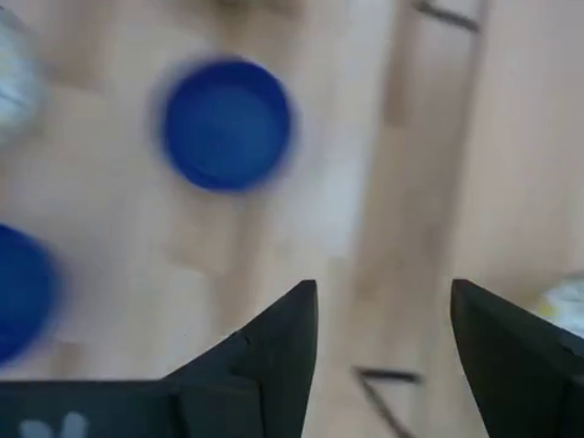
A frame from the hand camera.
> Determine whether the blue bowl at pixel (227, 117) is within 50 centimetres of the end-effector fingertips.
Yes
